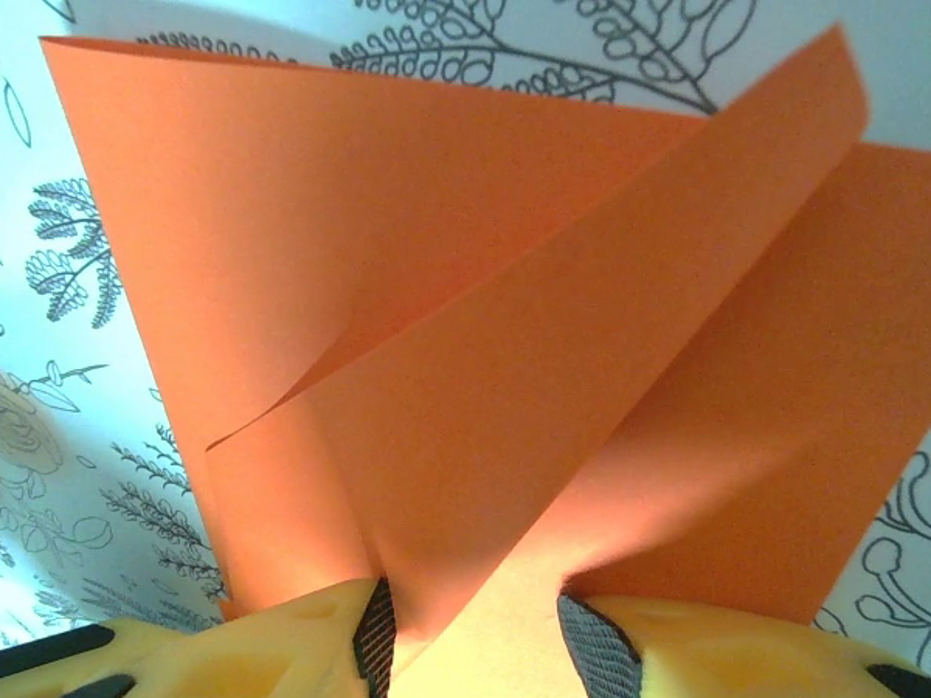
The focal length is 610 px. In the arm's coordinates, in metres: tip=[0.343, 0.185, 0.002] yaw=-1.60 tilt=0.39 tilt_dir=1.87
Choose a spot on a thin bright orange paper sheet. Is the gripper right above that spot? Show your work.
Thin bright orange paper sheet: pixel (492, 348)
Where the gripper would land: (499, 602)
Gap right in the picture ≈ 0.000 m
Gap up in the picture ≈ 0.047 m
Picture right, in the arm's axes = (cos(yaw), sin(yaw)) = (cos(-1.60), sin(-1.60)) = (-0.029, -1.000)
Picture up, in the arm's axes = (-sin(yaw), cos(yaw)) = (1.000, -0.029)
Move = gap right * picture right + gap up * picture up = 0.000 * (-0.029, -1.000) + 0.047 * (1.000, -0.029) = (0.047, -0.001) m
Target = tip + move = (0.343, 0.185) + (0.047, -0.001) = (0.390, 0.184) m
Distance to move = sqrt(0.047^2 + (-0.001)^2) = 0.047 m
Lined up (within 0.02 m)? 0.047 >= 0.02, so no
